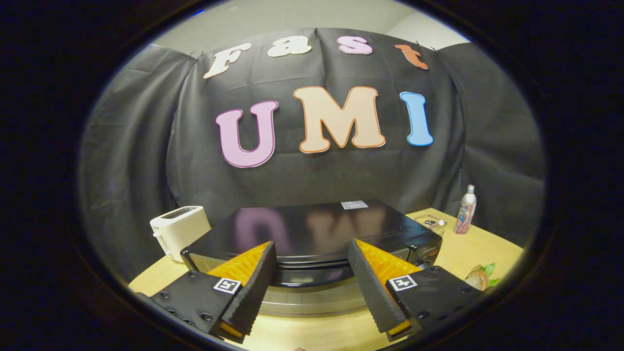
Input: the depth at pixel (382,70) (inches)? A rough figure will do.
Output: 21 in
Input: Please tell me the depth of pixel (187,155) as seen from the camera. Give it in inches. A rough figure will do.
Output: 23 in
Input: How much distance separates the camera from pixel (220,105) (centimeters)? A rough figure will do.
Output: 55 cm
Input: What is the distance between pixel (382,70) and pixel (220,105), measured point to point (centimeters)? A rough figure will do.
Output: 78 cm
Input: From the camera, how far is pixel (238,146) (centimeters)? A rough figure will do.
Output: 59 cm
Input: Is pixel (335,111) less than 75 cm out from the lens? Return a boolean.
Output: True
